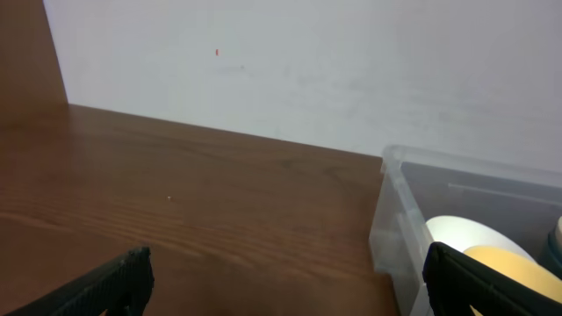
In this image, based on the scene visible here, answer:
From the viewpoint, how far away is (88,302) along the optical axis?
6.6cm

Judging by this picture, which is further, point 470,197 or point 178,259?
point 470,197

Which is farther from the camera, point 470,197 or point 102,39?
point 102,39

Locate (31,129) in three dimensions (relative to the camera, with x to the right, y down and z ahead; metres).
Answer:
(-0.477, -0.055, 0.535)

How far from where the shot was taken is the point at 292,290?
316 mm

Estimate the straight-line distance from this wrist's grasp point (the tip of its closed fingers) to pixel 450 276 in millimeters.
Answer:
51

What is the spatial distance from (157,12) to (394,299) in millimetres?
619

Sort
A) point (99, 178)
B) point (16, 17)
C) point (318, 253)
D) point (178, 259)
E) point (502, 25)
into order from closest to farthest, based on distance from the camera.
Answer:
point (178, 259)
point (318, 253)
point (99, 178)
point (502, 25)
point (16, 17)

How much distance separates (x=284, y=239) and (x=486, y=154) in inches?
19.05

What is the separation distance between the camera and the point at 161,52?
22.84 inches

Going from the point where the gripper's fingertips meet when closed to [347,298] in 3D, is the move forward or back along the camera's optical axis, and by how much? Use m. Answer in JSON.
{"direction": "forward", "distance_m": 0.221}

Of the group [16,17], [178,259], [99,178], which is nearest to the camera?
[178,259]

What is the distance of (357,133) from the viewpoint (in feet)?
1.981

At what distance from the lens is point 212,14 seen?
0.533 metres

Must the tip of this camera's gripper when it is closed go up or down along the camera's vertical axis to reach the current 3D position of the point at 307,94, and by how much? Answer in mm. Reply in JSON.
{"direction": "up", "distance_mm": 164}

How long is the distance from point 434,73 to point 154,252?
1.786ft

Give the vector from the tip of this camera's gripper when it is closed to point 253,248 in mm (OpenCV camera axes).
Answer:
(-36, 80, 264)

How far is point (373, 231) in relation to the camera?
1.341 ft

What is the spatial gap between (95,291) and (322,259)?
1.054ft

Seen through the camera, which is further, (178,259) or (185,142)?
(185,142)

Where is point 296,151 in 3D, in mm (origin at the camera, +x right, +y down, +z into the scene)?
(29, -15, 603)

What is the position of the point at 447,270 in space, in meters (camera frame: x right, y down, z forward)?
(0.048, 0.033, 0.082)

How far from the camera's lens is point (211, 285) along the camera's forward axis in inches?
12.02

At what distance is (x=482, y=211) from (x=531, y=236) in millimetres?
81

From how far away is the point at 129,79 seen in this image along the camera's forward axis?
618mm

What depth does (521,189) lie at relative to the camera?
1.202 feet

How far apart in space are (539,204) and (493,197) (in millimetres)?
59
